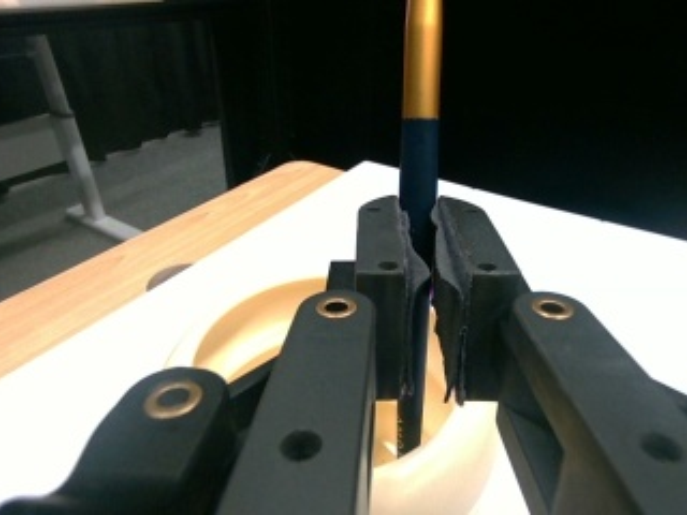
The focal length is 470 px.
Q1. Would the dark pen located at x=417, y=202 be more than 7 inches from the camera in this shot? Reply YES or NO.
A1. NO

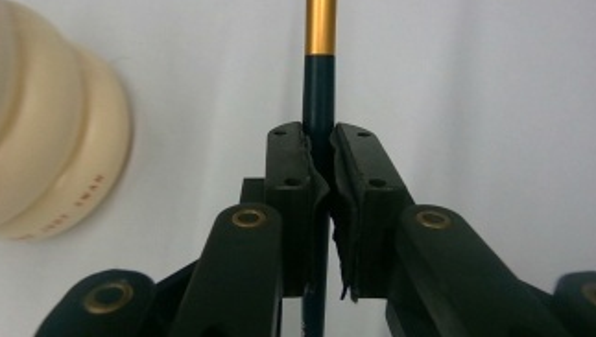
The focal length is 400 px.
Q2. Would the holder located at x=0, y=109 be more than 2 inches from the camera in this shot? Reply YES or NO.
A2. YES

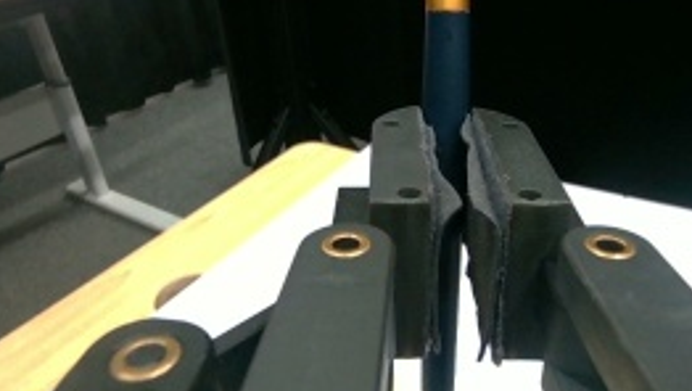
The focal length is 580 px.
Q3. Would the point at x=3, y=154 be more than 100 inches from the camera in this shot? Reply YES or NO.
A3. NO

